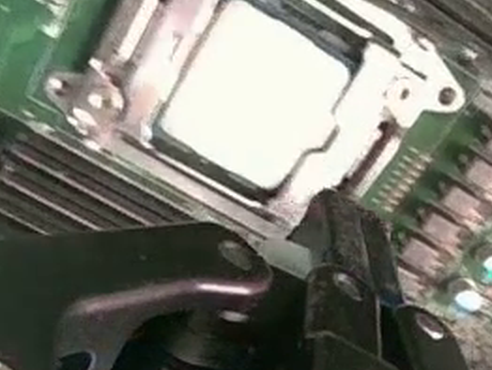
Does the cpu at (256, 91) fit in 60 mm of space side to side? yes
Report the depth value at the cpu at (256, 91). It's about 204 mm away.
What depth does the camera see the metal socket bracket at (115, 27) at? Roughly 199 mm from the viewpoint.
